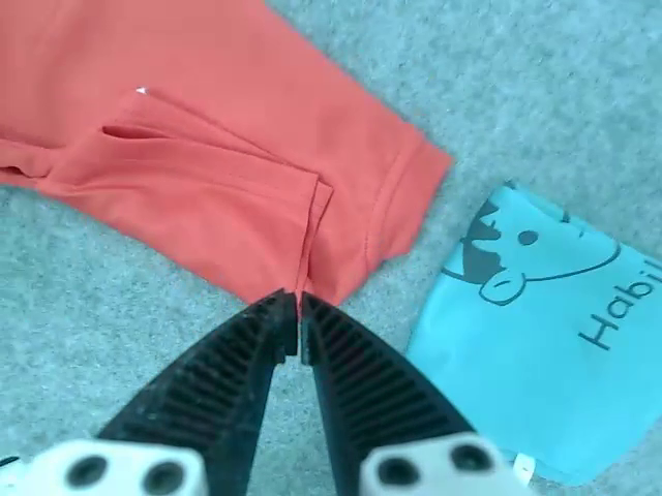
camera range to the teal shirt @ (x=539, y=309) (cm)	27.0
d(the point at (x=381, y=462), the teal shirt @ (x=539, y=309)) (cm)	22.5
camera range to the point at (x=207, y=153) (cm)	22.7
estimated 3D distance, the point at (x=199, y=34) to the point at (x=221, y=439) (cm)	19.2
